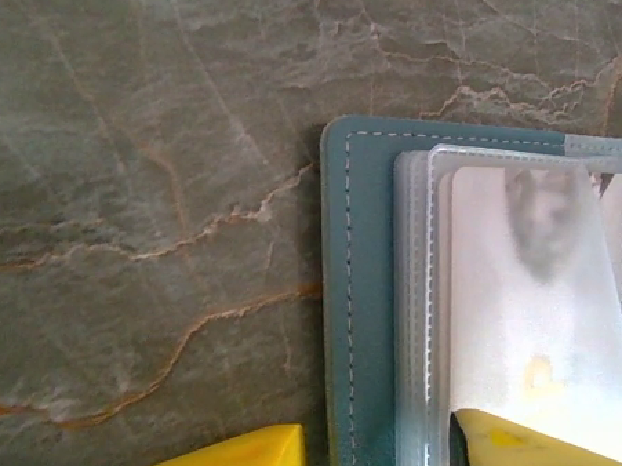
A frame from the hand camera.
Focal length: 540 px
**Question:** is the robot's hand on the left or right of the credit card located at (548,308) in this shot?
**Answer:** left

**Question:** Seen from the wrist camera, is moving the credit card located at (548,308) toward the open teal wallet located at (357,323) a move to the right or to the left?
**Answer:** left

